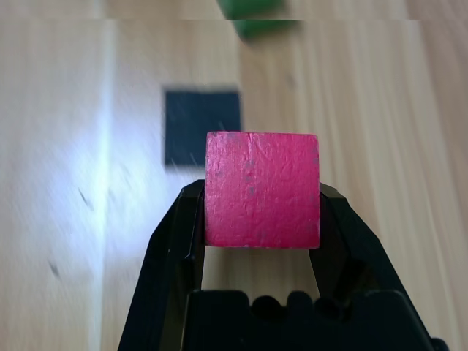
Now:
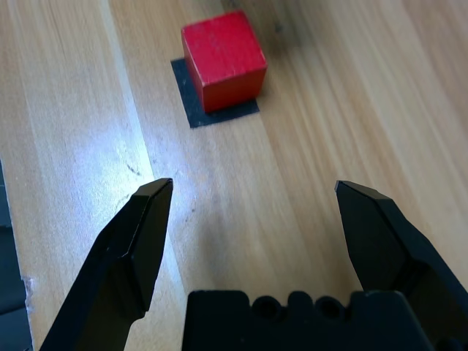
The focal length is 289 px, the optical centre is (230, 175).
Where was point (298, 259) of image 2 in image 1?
hidden
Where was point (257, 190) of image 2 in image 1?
hidden
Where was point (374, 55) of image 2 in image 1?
[379, 109]
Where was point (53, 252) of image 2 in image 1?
out of view
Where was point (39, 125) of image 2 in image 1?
out of view
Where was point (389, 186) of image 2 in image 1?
hidden
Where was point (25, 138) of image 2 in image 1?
out of view
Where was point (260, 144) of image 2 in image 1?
hidden
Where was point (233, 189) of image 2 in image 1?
hidden
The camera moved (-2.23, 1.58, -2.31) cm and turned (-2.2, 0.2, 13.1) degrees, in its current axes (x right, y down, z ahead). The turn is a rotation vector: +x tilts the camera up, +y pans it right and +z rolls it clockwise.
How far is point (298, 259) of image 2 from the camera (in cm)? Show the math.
In image 1: hidden, so can't triangulate
Depth ≈ 18.1 cm
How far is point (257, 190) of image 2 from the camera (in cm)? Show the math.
In image 1: hidden, so can't triangulate
Depth ≈ 19.0 cm
